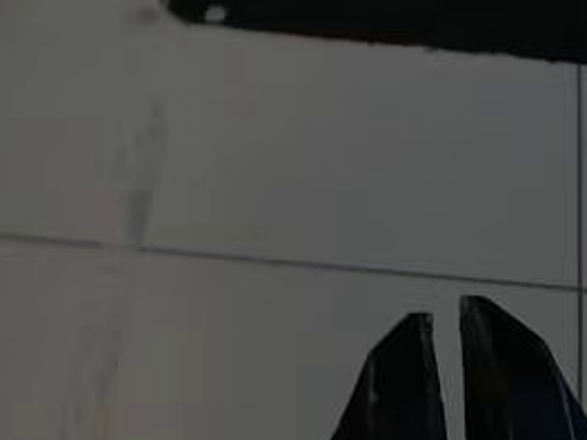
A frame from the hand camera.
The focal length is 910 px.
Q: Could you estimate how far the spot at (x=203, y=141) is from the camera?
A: Maybe 79.4 cm.
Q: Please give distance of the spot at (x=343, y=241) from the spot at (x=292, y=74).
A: About 16.3 cm apart.
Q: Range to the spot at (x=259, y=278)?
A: I'd estimate 74.9 cm.
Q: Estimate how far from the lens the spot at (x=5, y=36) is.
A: Its depth is about 83.3 cm.
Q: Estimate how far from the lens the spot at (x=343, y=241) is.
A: Somewhere near 76.2 cm.
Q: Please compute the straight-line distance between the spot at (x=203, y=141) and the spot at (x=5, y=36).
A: The distance is about 20.6 cm.
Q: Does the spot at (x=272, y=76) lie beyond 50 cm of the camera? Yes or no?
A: yes
